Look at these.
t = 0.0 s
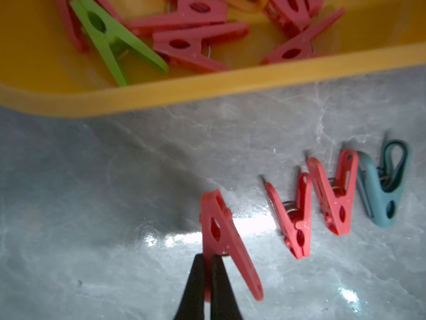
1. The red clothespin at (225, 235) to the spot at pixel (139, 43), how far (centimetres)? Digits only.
10.8
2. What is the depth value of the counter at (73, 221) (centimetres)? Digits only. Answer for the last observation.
12.3
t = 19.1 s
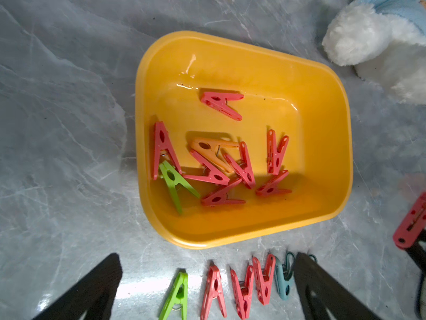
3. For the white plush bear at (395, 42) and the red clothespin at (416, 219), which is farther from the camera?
white plush bear
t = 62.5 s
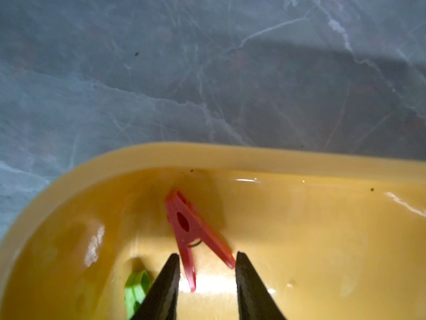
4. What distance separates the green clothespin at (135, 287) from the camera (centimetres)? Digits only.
10.5
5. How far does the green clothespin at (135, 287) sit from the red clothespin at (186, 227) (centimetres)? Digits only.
4.4
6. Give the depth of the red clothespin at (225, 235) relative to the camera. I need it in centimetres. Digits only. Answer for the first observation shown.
9.1
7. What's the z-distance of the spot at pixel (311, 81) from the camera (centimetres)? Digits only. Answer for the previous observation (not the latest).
22.0
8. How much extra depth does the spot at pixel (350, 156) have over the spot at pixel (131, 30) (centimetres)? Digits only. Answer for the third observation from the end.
2.6
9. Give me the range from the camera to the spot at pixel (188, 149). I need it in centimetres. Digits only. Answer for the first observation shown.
12.4
